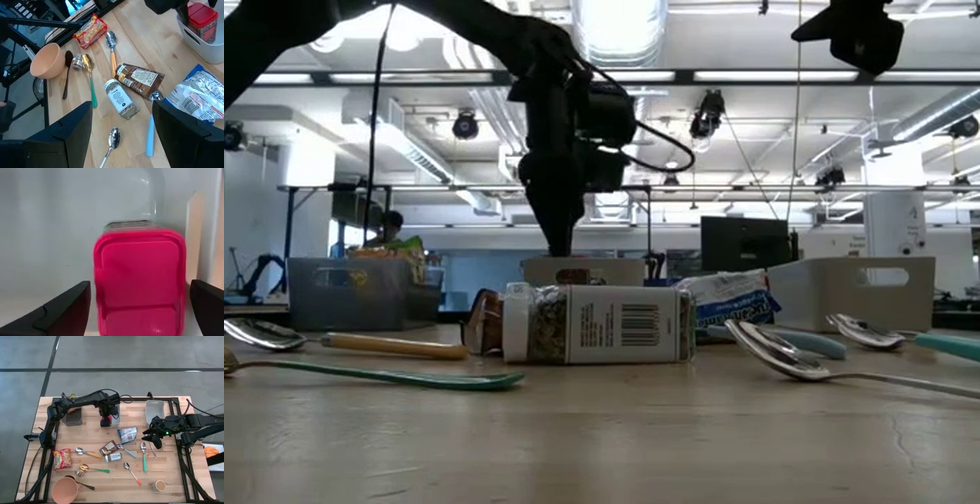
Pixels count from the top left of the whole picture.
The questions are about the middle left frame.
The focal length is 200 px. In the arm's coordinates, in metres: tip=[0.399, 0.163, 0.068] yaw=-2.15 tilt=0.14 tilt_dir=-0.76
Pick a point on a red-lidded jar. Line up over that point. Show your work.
Red-lidded jar: pixel (139, 285)
Going straight down, the gripper lands at: (141, 288)
Gap right in the image ≈ -0.001 m
Gap up in the image ≈ 0.004 m
Image right, in the arm's axes = (cos(yaw), sin(yaw)) = (cos(-2.15), sin(-2.15)) = (-0.547, -0.837)
Image up, in the arm's axes = (-sin(yaw), cos(yaw)) = (0.837, -0.547)
Move = gap right * image right + gap up * image up = -0.001 * (-0.547, -0.837) + 0.004 * (0.837, -0.547) = (0.004, -0.001) m
Target = tip + move = (0.399, 0.163) + (0.004, -0.001) = (0.403, 0.162) m
Distance to move = sqrt(0.004^2 + (-0.001)^2) = 0.004 m
Already lined up (within 0.02 m)? 0.004 < 0.02, so yes
